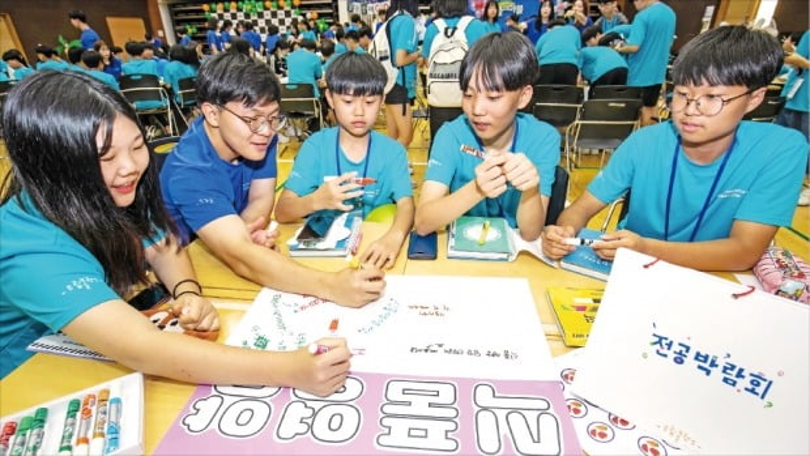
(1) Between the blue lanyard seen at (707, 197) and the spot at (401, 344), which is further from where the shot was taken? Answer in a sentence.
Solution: For the spot at (401, 344) versus the blue lanyard seen at (707, 197), the deeper object is the blue lanyard seen at (707, 197).
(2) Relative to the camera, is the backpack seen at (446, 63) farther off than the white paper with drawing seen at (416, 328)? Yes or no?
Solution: yes
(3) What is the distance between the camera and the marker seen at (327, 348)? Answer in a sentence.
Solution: From where the picture was taken, the marker seen at (327, 348) is about 738 mm away.
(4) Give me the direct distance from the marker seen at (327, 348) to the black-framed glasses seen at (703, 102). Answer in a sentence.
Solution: The direct distance between the marker seen at (327, 348) and the black-framed glasses seen at (703, 102) works out to 942 mm.
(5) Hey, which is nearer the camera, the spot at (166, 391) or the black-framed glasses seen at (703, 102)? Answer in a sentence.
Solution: Looking at the spot at (166, 391) and the black-framed glasses seen at (703, 102), the camera sits closer to the spot at (166, 391).
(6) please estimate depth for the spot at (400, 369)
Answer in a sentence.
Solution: The estimated depth of the spot at (400, 369) from the camera is 772 mm.
